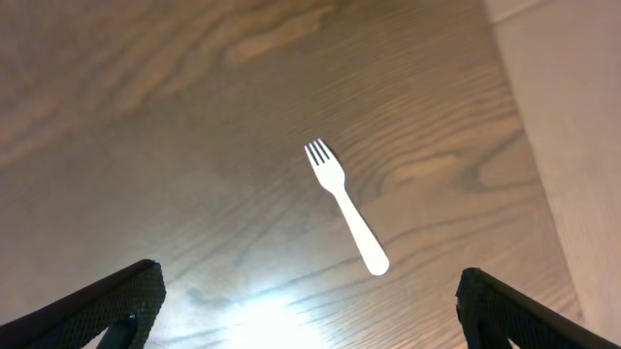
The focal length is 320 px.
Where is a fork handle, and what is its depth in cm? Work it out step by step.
Pixel: (372, 251)
Opposite edges: (341, 191), (383, 274)
Span in the image = √((383 − 341)² + (274 − 191)²) = 93 px
Physical span ≈ 10.3 cm
Depth = focal length × physical span ÷ span in the image = 320 × 10.3 ÷ 93 = 35.4 cm
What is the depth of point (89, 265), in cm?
29.1
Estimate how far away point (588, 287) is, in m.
0.386
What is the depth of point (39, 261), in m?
0.284
